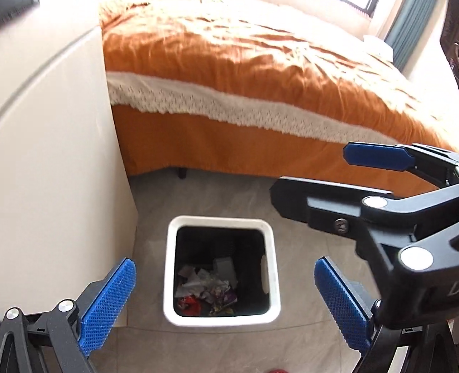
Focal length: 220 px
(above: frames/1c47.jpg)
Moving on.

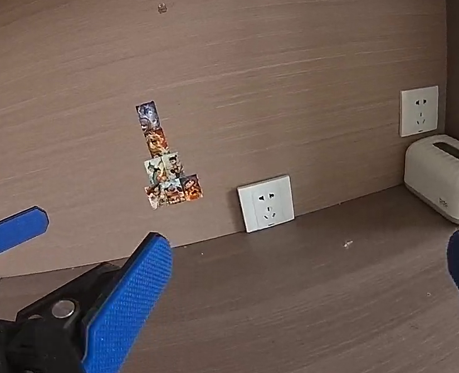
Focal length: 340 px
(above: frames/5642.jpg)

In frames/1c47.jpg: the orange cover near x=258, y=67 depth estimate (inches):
18
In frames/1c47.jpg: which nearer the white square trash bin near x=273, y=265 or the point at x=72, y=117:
point at x=72, y=117
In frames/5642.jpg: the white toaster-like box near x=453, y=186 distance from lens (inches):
17
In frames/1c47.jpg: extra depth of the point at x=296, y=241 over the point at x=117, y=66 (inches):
16
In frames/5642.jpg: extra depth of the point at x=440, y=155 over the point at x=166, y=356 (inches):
4
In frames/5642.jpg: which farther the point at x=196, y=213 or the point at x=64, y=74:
point at x=196, y=213
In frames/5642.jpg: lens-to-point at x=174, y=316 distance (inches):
17
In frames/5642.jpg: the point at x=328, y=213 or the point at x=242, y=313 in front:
point at x=242, y=313
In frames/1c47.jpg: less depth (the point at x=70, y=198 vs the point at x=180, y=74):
point at x=70, y=198
